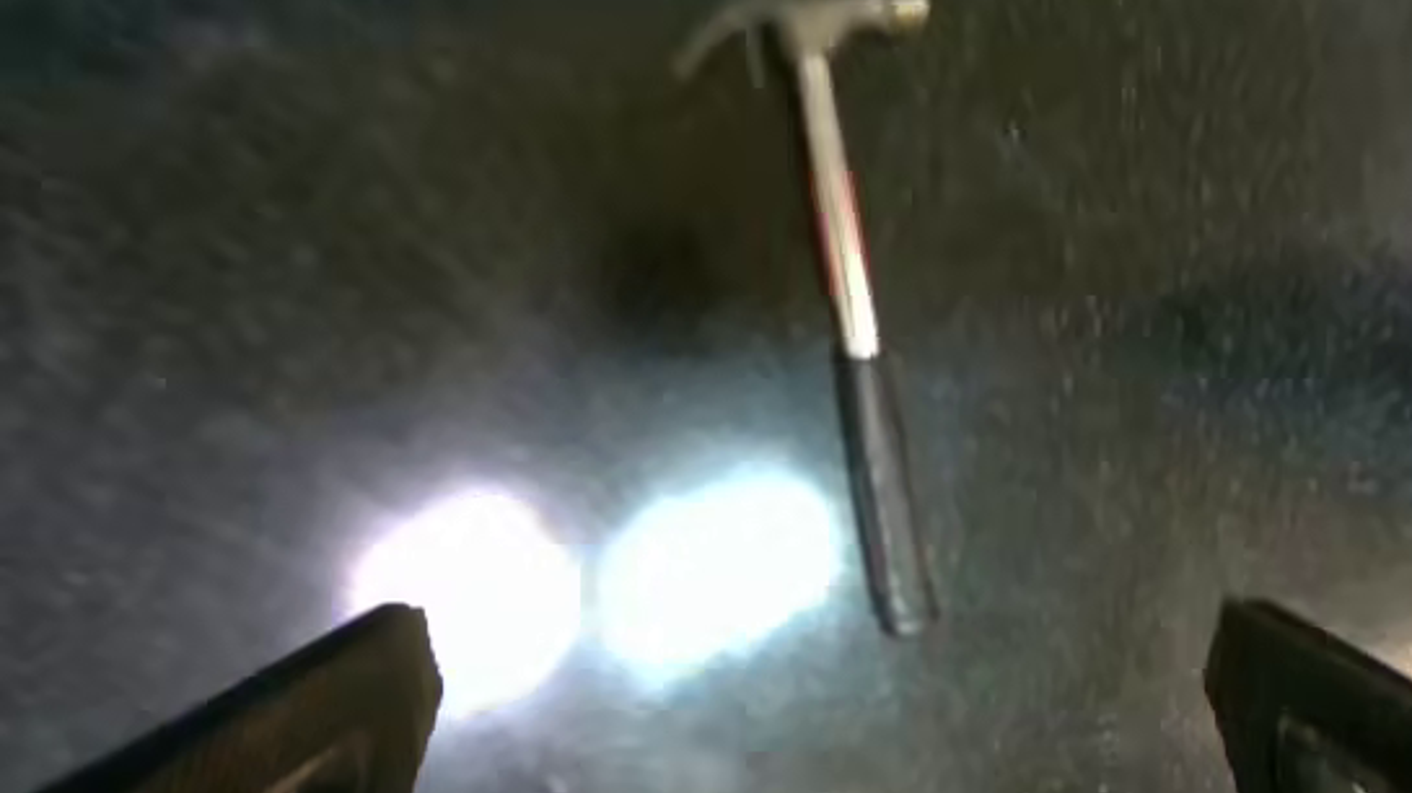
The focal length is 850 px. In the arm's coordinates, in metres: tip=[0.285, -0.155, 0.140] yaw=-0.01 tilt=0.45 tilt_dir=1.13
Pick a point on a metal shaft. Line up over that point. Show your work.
Metal shaft: pixel (832, 174)
Where the gripper would land: (730, 421)
Gap right in the picture ≈ 0.025 m
Gap up in the picture ≈ 0.067 m
Picture right, in the arm's axes = (cos(yaw), sin(yaw)) = (cos(-0.01), sin(-0.01)) = (1.000, -0.010)
Picture up, in the arm's axes = (-sin(yaw), cos(yaw)) = (0.010, 1.000)
Move = gap right × picture right + gap up × picture up = 0.025 × (1.000, -0.010) + 0.067 × (0.010, 1.000) = (0.026, 0.067) m
New position = tip + move = (0.285, -0.155) + (0.026, 0.067) = (0.311, -0.088) m
Length of the move = √(0.026² + 0.067²) = 0.072 m
Lined up already (within 0.02 m)? 0.072 ≥ 0.02, so no
